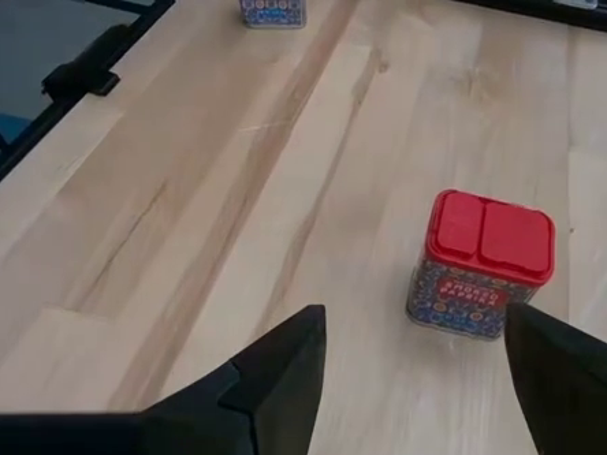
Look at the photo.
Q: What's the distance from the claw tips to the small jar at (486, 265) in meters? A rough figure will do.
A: 0.12 meters
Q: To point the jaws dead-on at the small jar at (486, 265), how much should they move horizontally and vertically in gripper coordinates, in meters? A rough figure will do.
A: 0.05 meters right / 0.03 meters down
